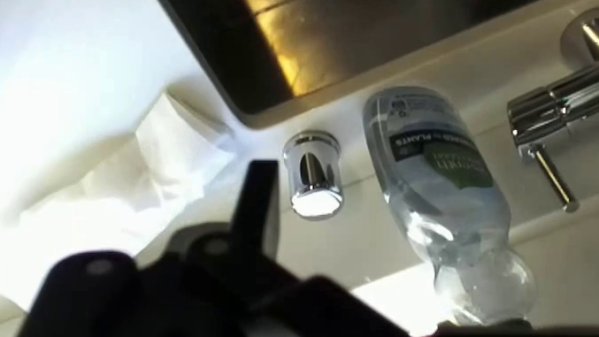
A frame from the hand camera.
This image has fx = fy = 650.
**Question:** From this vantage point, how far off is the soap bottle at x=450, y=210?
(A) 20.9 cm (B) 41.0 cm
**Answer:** (B)

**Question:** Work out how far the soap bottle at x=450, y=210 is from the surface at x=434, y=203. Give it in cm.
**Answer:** 1.1 cm.

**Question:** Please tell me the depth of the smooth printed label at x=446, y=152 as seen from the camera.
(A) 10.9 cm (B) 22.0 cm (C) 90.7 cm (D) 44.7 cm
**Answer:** (D)

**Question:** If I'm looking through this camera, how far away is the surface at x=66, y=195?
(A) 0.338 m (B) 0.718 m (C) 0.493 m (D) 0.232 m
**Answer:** (C)

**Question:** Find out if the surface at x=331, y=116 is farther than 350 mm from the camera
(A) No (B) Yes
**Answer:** (B)

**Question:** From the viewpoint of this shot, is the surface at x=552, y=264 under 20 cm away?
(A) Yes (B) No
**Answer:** (B)

